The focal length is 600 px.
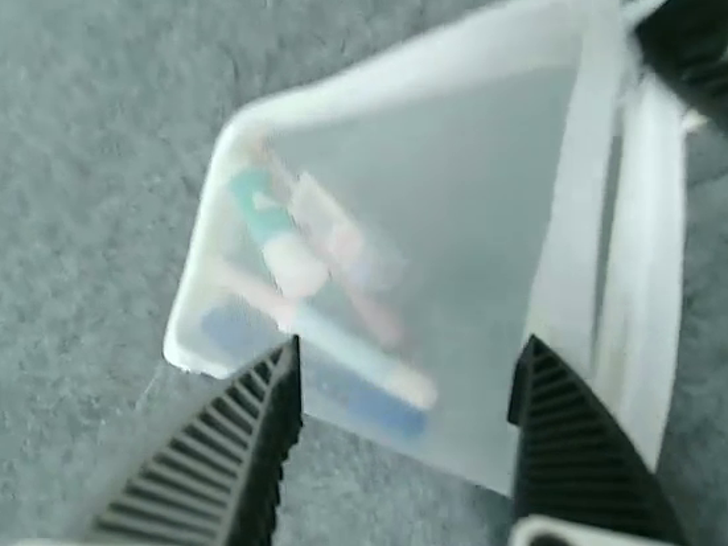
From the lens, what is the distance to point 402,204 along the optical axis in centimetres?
27.2

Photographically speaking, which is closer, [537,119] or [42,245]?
[537,119]

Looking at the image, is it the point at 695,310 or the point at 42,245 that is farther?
the point at 42,245

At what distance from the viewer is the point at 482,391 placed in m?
0.252

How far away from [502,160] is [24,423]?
296 mm

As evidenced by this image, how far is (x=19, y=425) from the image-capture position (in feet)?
1.104

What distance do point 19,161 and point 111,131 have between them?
0.074 m

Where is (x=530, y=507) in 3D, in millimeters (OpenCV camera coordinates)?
(22, 31, 77)

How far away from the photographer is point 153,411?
0.314m

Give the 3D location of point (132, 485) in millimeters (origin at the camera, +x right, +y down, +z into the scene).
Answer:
(-35, 33, 90)

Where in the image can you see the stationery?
(349, 351)

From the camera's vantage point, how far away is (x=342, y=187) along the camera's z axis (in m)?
0.282

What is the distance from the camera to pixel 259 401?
0.110m

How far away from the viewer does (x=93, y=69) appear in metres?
0.358

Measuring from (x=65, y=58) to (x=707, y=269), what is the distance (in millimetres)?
368

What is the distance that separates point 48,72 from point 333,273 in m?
0.239

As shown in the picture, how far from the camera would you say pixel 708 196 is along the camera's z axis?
0.788ft

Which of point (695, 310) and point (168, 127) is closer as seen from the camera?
point (695, 310)
